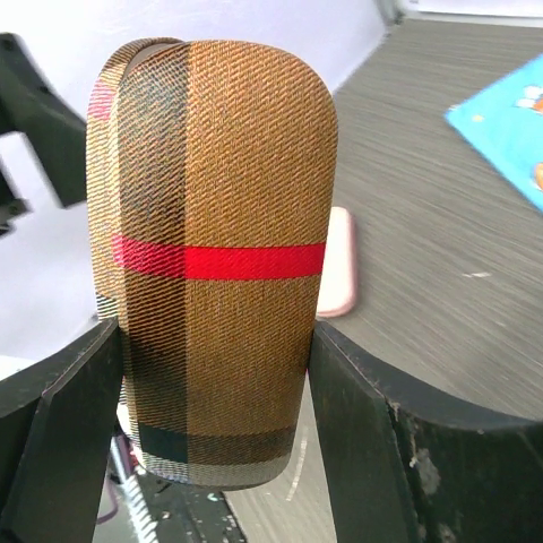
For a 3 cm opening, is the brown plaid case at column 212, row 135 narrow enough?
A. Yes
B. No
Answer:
B
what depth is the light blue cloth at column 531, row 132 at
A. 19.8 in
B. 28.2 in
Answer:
A
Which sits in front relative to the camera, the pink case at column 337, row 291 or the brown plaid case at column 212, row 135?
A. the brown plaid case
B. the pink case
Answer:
A
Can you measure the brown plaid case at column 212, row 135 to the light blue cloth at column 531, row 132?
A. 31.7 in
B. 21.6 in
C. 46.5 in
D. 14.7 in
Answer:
B
